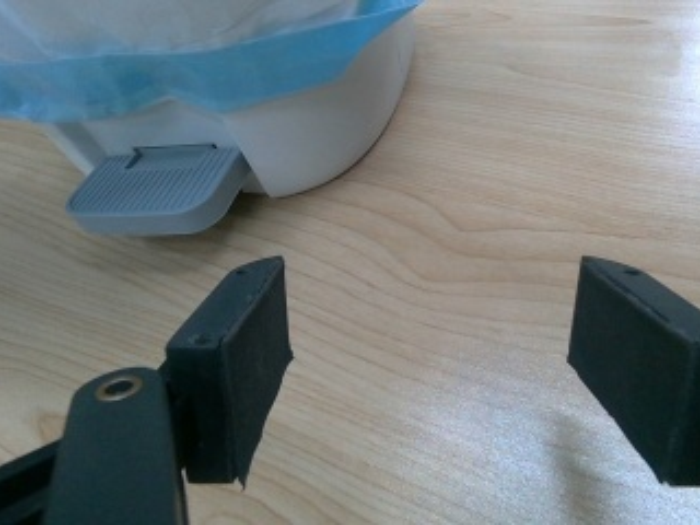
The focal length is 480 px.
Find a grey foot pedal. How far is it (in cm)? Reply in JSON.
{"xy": [162, 191], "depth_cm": 17.7}
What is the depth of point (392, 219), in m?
0.188
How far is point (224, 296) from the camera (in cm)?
8.5
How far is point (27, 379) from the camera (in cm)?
17.5
